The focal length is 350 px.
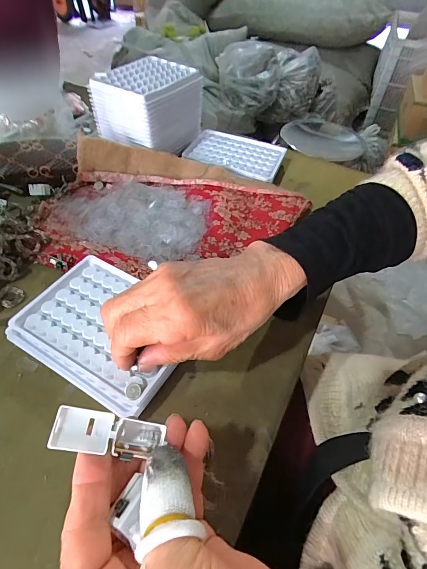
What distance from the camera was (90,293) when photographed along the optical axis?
0.305m

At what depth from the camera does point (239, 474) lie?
0.237 meters

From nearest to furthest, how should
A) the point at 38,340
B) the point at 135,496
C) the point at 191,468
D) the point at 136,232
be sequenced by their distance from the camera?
the point at 135,496 → the point at 191,468 → the point at 38,340 → the point at 136,232

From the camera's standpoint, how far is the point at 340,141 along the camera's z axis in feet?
3.621

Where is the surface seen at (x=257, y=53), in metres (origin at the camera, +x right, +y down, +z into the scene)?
(0.176, -0.922, 1.380)

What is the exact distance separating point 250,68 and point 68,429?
5.136 ft

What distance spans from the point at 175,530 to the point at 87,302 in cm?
20.4

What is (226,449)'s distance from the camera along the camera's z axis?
24.6 centimetres

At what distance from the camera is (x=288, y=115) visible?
4.889ft

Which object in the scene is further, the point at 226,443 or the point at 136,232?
the point at 136,232

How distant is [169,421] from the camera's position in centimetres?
18.8

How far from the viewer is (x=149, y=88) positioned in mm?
417

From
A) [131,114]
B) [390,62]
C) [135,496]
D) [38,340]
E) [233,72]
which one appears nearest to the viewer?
[135,496]

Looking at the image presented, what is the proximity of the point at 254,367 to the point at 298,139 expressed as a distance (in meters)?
1.026

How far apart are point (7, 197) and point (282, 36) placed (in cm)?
262.7

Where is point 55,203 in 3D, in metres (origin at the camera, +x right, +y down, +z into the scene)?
(-0.183, -0.094, 0.400)

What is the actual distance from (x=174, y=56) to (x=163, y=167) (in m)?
1.394

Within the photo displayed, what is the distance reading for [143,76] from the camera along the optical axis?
0.439 meters

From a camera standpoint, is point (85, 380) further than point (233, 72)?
No

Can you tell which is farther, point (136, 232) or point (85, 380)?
point (136, 232)

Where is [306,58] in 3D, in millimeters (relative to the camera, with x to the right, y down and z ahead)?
(377, -914, 1396)

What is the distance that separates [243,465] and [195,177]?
330mm

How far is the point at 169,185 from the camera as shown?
17.02 inches
